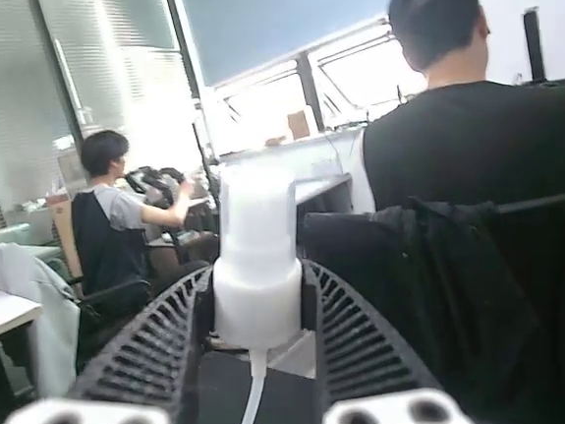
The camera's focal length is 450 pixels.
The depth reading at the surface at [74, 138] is 9.2 feet.
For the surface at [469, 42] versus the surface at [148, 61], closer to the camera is the surface at [469, 42].
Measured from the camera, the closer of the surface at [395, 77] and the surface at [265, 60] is the surface at [395, 77].
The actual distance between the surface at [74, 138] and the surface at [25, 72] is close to 1.5 feet.
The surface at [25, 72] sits 8.6 feet from the camera.
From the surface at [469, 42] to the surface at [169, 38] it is 9.3 feet.
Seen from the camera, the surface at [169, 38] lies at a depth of 10.5 feet.
